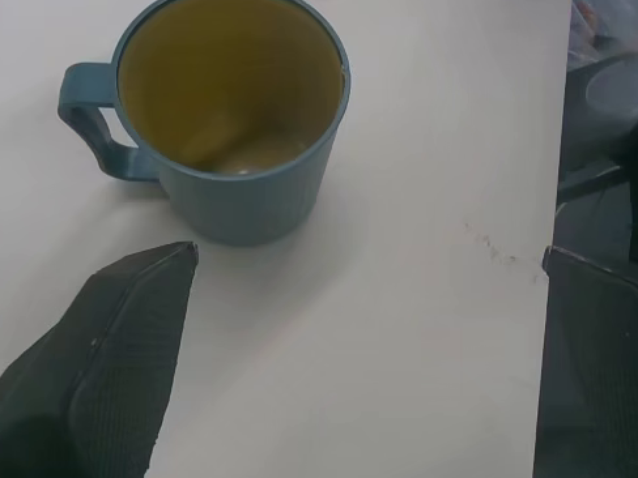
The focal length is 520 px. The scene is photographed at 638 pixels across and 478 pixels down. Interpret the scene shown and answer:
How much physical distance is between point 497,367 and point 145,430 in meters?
0.198

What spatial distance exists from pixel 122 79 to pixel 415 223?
15.0 cm

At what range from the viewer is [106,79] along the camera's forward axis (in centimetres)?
18.7

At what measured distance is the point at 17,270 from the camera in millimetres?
244

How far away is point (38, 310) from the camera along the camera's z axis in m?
0.239

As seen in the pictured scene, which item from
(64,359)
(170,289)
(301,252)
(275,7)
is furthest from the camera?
(301,252)

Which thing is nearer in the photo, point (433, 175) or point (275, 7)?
point (275, 7)

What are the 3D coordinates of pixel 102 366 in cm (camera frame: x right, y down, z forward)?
(-2.7, 1.6, 6.4)

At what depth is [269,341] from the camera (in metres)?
0.238

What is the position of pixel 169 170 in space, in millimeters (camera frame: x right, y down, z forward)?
(-47, -22, 165)

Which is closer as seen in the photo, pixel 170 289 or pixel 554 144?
pixel 170 289

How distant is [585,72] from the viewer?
44.7cm

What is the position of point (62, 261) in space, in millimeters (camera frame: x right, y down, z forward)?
(-121, 11, 246)

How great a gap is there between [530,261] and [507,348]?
0.045 meters

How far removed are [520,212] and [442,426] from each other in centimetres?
11.4

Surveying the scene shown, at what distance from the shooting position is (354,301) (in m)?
0.245

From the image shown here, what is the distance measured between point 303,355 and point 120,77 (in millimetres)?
139

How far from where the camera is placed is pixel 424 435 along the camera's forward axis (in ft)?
0.751

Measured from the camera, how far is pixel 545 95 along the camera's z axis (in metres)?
0.282

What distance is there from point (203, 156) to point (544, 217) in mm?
175

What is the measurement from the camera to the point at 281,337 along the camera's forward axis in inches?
9.40

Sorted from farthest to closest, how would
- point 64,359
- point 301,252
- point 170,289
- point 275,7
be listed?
1. point 301,252
2. point 275,7
3. point 170,289
4. point 64,359

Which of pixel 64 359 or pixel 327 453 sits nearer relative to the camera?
pixel 64 359
